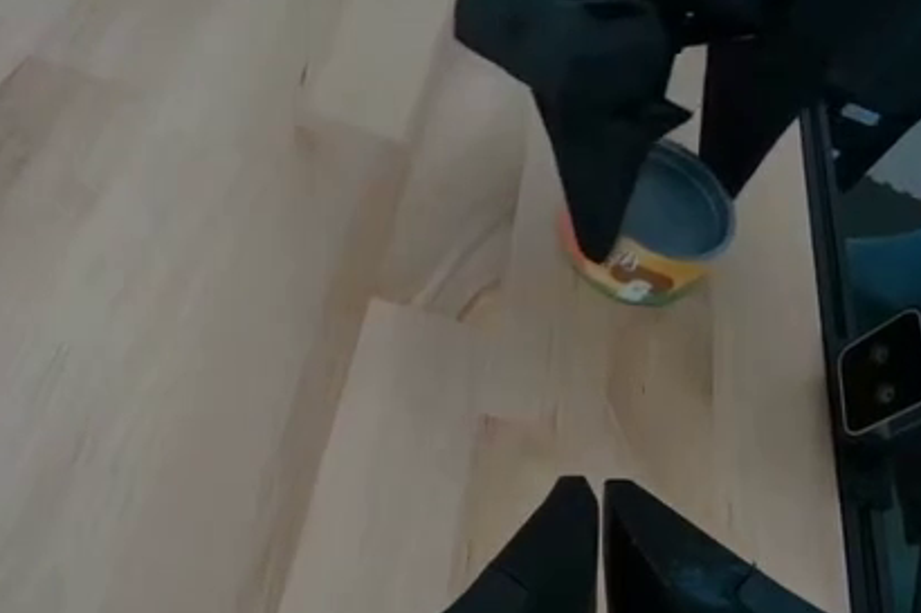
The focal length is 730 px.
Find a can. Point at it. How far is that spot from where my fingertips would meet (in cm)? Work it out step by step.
Where the fingertips would meet: at (609, 521), depth: about 11.0 cm
Can: at (679, 225), depth: about 29.5 cm
Ahead = object depth - fingertip depth = 29.5 - 11.0 = 18.5 cm
Right of the fingertips: about 4.6 cm
Down from the fingertips: about -8.8 cm
Distance = sqrt(ahead^2 + right^2 + down^2) = sqrt(18.5^2 + 4.6^2 + (-8.8)^2) = 21.0 cm
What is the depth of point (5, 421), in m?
0.21
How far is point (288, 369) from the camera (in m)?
0.24
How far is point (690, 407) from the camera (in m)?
0.29
